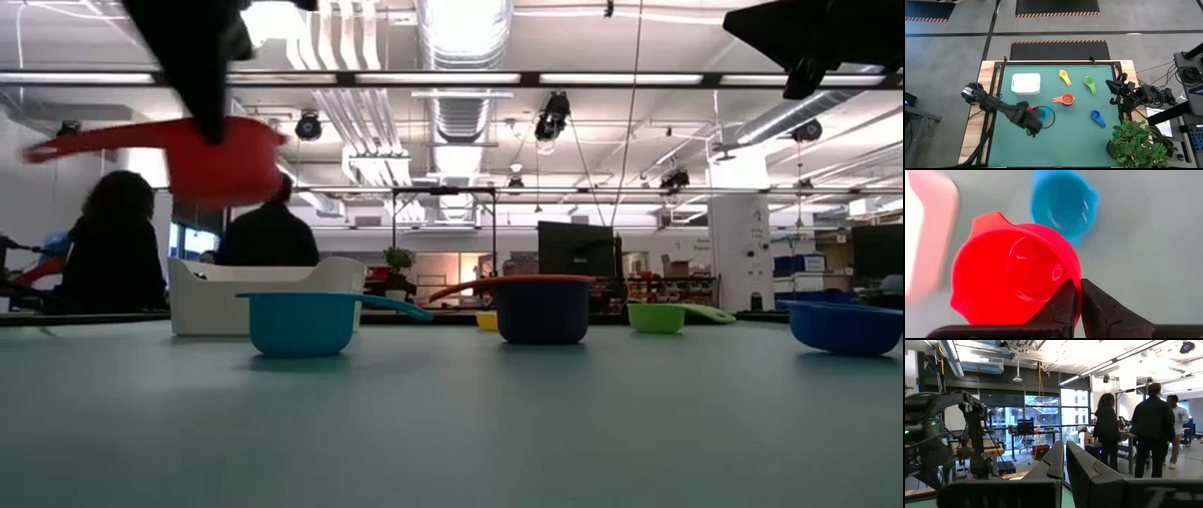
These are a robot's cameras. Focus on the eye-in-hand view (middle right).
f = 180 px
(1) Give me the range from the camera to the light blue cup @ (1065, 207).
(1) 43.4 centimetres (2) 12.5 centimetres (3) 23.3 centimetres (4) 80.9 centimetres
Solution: 3
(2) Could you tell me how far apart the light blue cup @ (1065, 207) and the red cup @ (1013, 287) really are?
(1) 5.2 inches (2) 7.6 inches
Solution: 1
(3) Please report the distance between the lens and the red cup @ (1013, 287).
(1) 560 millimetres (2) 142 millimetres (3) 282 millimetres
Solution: 2
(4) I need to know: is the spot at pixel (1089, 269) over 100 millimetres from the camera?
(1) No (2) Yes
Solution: 2
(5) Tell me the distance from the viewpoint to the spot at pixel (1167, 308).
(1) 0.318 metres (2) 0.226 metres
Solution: 2
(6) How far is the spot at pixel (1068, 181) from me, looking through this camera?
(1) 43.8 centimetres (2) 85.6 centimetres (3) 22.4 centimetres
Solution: 3
